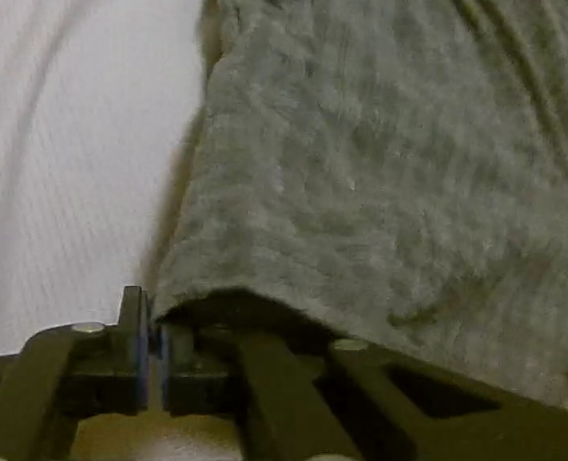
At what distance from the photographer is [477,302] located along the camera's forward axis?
0.263 metres

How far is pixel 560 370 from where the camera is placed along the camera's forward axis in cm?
27.8

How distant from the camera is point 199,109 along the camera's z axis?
253mm

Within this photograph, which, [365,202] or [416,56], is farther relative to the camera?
[416,56]

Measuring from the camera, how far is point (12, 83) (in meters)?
0.218

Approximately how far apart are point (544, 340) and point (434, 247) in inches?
3.35

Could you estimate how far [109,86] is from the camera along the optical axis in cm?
23.8

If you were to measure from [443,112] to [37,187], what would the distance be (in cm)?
20.5

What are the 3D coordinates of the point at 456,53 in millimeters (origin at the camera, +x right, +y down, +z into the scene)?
(108, -103, 341)

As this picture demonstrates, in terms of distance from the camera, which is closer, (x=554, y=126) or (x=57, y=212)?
(x=57, y=212)

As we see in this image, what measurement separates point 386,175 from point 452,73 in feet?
0.355

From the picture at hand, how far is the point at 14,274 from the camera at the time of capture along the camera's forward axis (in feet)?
0.626

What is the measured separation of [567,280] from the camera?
30.1cm

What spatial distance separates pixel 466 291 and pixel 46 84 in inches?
8.03

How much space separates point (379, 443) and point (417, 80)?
0.255 metres

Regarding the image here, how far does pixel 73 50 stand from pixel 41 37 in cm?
1.5

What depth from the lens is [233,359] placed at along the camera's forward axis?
0.102 m

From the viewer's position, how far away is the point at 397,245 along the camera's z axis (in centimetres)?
24.7

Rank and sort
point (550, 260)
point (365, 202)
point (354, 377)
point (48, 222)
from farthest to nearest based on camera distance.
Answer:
point (550, 260) > point (365, 202) > point (48, 222) > point (354, 377)

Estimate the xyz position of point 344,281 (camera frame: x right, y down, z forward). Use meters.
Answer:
(0.024, 0.020, 0.229)

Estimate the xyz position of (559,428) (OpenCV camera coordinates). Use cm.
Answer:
(3.8, 2.7, 7.2)

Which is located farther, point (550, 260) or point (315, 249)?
point (550, 260)

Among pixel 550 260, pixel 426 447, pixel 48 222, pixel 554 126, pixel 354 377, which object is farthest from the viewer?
pixel 554 126
